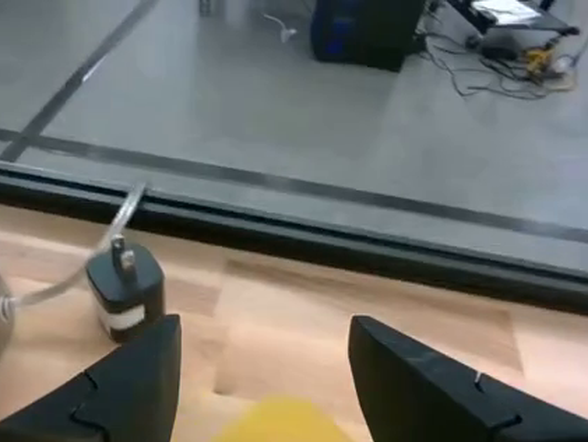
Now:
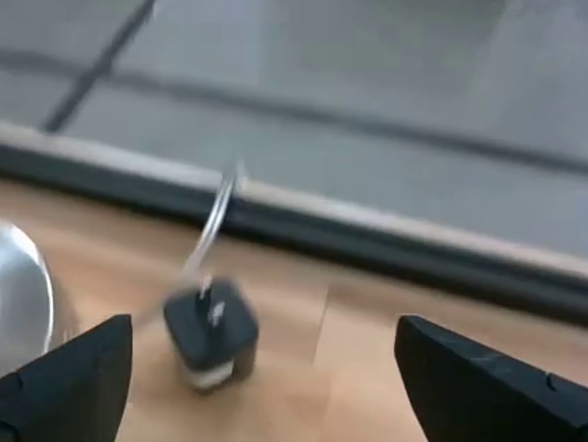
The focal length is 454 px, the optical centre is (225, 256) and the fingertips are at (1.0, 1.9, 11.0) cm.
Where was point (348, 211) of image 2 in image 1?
[248, 206]
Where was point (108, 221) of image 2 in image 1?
[36, 220]
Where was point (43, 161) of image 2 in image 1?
out of view
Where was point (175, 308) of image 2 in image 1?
[95, 263]
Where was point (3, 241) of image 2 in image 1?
out of view
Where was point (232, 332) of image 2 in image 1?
[141, 274]
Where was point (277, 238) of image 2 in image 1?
[181, 224]
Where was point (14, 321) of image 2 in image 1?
out of view
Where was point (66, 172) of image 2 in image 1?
[2, 179]
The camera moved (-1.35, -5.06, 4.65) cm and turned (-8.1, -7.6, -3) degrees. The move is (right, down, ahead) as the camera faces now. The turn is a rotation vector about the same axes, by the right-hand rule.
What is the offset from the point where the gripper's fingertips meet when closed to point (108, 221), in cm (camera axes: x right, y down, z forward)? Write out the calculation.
Match in image 1: (36, 220)
Lens distortion: small
Without the rotation = (36, 220) rotated by (8.1, 7.6, 3) degrees = (104, 149)
Shift in y = 149 - 221 = -72 px
Pixels from centre = 149 - 256 = -107 px
Depth = (focal length × move down - pixels from centre × move ahead) / shift = (454 × (-5.06) - (-107) × 4.65) / (-72) = (-2297.24 - (-497.55)) / (-72) = -1799.69 / (-72) = 25.0 cm
Right of the camera = (x - centre x) × depth / focal length = (108 - 225) × 25.0 / 454 = -6.4 cm
Down from the camera = (y - centre y) × depth / focal length = (221 - 256) × 25.0 / 454 = -1.9 cm
Offset = (right, down, depth) - fingertips = (-6.4, -1.9, 25.0) - (1.0, 1.9, 11.0) = (-7.4, -3.8, 14.0) cm
Would closing now pinch that exact spot? no
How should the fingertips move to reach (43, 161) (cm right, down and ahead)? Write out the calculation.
Match in image 1: out of view, so can't triangulate
Depth ≈ 25.6 cm
Right of the camera = (x - centre x) × depth / focal length = (43 - 225) × 25.6 / 454 = -10.3 cm
Down from the camera = (y - centre y) × depth / focal length = (161 - 256) × 25.6 / 454 = -5.4 cm
Offset = (right, down, depth) - fingertips = (-10.3, -5.4, 25.6) - (1.0, 1.9, 11.0) = (-11.3, -7.3, 14.6) cm
Would closing now pinch that exact spot? no
